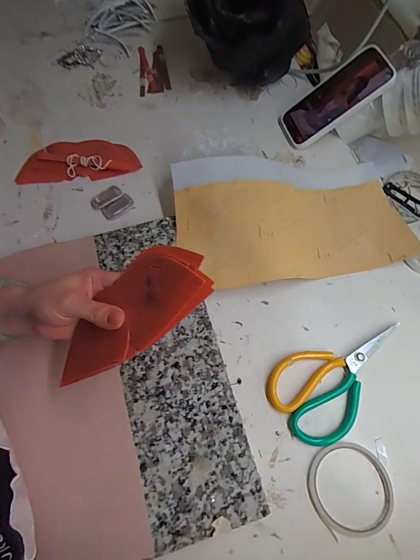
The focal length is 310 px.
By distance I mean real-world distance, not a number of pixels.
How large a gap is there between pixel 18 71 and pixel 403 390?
2.690 feet

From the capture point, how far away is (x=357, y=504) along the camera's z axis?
0.34 meters

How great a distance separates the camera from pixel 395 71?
18.17 inches

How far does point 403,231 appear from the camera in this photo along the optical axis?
1.515 ft

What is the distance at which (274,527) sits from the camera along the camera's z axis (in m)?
0.33

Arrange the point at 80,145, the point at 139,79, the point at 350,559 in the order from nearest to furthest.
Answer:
the point at 350,559, the point at 80,145, the point at 139,79

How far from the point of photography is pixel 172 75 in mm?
624

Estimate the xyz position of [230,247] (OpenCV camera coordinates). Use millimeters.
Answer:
(27, -44, 419)

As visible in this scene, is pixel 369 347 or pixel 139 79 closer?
pixel 369 347

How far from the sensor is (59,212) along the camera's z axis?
19.21 inches

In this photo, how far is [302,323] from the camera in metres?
0.42

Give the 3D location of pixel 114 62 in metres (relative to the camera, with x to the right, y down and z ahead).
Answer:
(-0.193, -0.442, 0.636)

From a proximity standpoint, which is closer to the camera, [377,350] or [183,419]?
[183,419]

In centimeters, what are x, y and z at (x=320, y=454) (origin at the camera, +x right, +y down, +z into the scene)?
(12.7, 20.0, 36.0)

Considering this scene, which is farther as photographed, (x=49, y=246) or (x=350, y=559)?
(x=49, y=246)

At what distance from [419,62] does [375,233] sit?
244 millimetres

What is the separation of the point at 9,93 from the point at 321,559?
0.85 metres

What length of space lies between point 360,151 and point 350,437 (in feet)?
1.56

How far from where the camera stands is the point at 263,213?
1.420ft

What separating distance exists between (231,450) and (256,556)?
105 millimetres

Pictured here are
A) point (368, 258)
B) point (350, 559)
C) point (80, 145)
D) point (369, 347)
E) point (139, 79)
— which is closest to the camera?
point (350, 559)

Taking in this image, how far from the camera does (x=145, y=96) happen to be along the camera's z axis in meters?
0.59

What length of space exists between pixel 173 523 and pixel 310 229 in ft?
1.32
